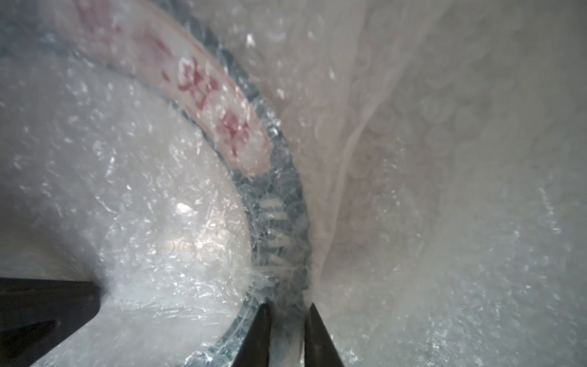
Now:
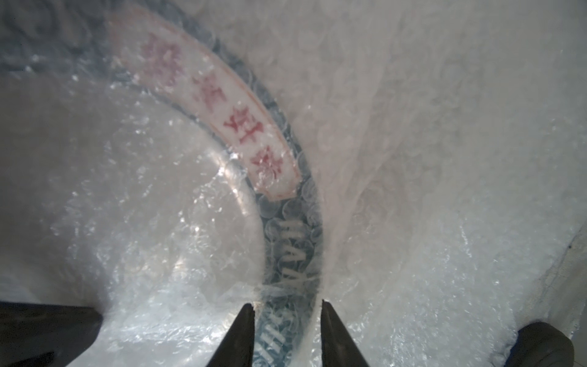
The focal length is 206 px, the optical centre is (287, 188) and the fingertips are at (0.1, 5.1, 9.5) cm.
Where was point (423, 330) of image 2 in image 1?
[476, 327]
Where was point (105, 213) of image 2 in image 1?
[78, 194]
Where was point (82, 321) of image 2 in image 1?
[75, 294]
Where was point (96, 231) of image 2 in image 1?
[77, 212]
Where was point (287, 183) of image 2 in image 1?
[258, 153]
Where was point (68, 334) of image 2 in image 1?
[62, 306]
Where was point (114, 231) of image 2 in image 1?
[92, 211]
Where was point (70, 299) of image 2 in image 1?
[75, 275]
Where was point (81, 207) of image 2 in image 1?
[55, 190]
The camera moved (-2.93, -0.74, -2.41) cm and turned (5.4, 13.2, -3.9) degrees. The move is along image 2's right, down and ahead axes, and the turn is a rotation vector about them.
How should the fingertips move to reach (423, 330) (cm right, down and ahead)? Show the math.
Same point in image 1: (476, 327)
Lens distortion: small
Without the rotation = (476, 327) rotated by (-5.4, -13.2, 3.9) degrees = (403, 342)
Parallax in x = 403 − 423 = -20 px
Pixels from centre = 403 − 287 = 116 px
Depth = (focal length × move right − pixels from centre × move ahead) ÷ parallax = (206 × (-2.93) − 116 × (-2.41)) ÷ (-20) = (-603.58 − (-279.56)) ÷ (-20) = -324.02 ÷ (-20) = 16.2 cm
Right of the camera ≈ 10.7 cm
Down from the camera ≈ 10.4 cm
Offset = (right, down, depth) − fingertips = (10.7, 10.4, 16.2) − (0.1, 5.1, 9.5) = (10.6, 5.3, 6.7) cm
Between the fingers? no
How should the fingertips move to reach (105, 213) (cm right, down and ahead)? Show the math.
Same point in image 1: (78, 194)
Lens distortion: small
Without the rotation = (78, 194) rotated by (-5.4, -13.2, 3.9) degrees = (-53, 198)
Parallax in x = -53 − 105 = -158 px
Pixels from centre = -53 − 287 = -340 px
Depth = (focal length × move right − pixels from centre × move ahead) ÷ parallax = (206 × (-2.93) − (-340) × (-2.41)) ÷ (-158) = (-603.58 − 819.4) ÷ (-158) = -1422.98 ÷ (-158) = 9.0 cm
Right of the camera = (x − centre x) × depth ÷ focal length = (105 − 287) × 9.0 ÷ 206 = -8.0 cm
Down from the camera = (y − centre y) × depth ÷ focal length = (213 − 188) × 9.0 ÷ 206 = 1.1 cm
Offset = (right, down, depth) − fingertips = (-8.0, 1.1, 9.0) − (0.1, 5.1, 9.5) = (-8.1, -4.0, -0.5) cm
Between the fingers? no
